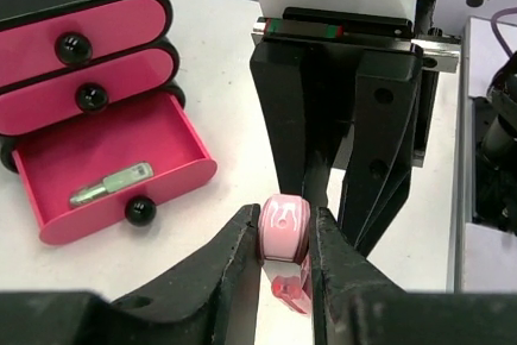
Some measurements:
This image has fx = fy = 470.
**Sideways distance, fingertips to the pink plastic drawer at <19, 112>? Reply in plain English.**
The left/right gap between the gripper fingers and the pink plastic drawer at <19, 112> measures 25.7 cm left.

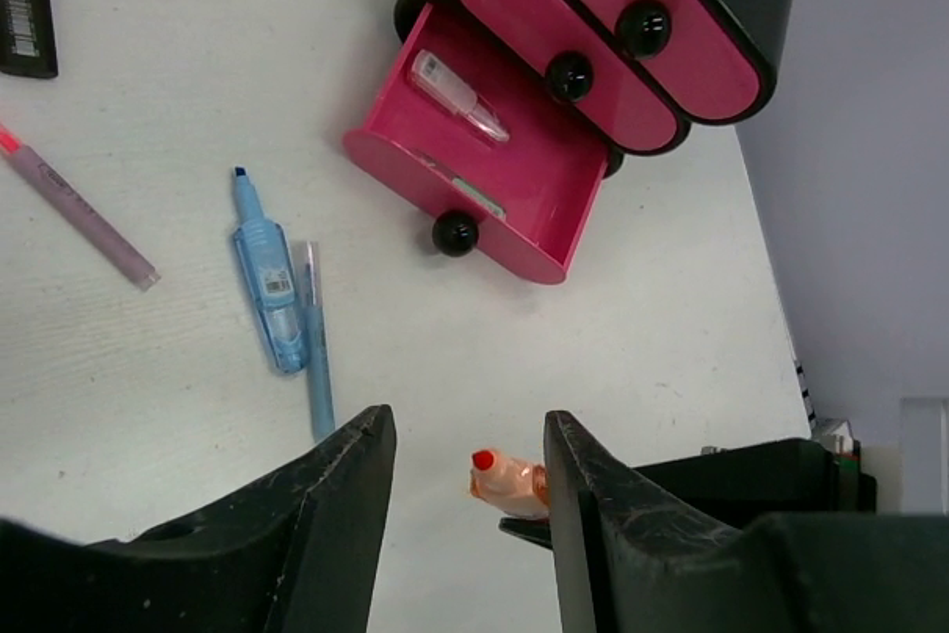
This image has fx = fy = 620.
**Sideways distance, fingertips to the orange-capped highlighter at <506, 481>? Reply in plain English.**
The left/right gap between the gripper fingers and the orange-capped highlighter at <506, 481> measures 1.1 cm right.

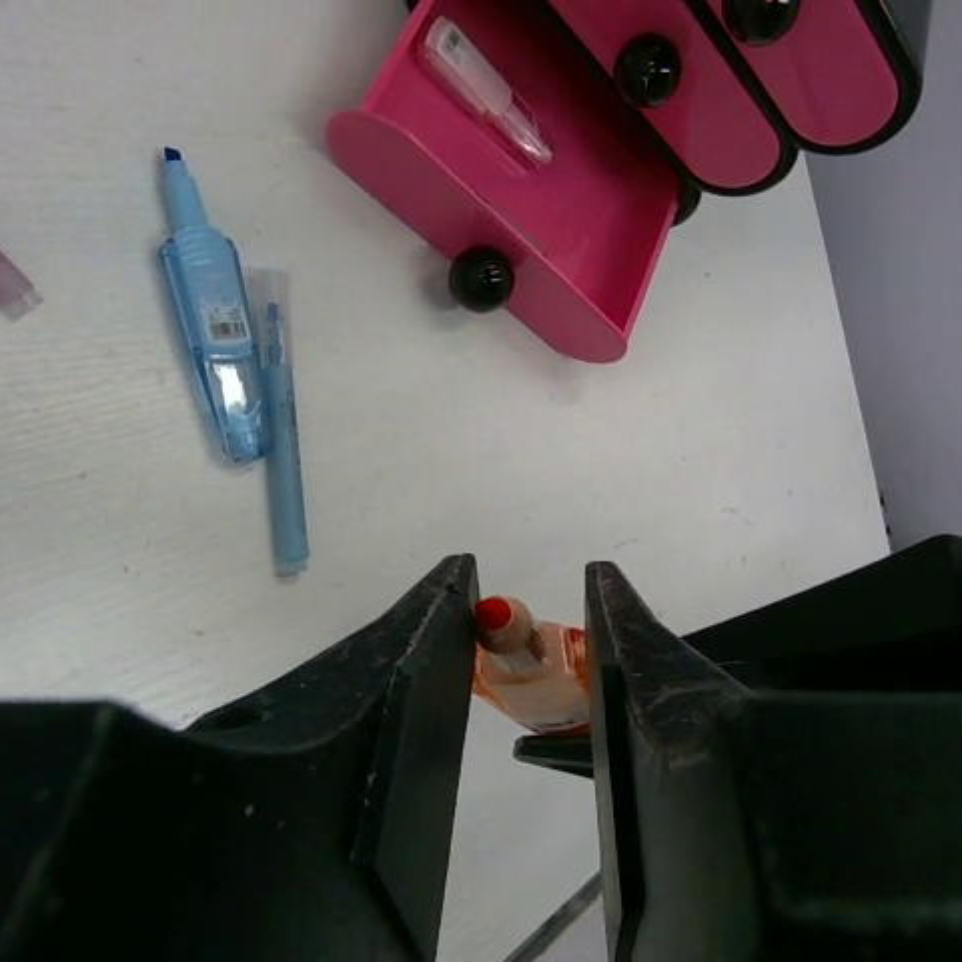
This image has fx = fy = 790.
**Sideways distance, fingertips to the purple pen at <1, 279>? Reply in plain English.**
The left/right gap between the gripper fingers and the purple pen at <1, 279> measures 17.1 cm left.

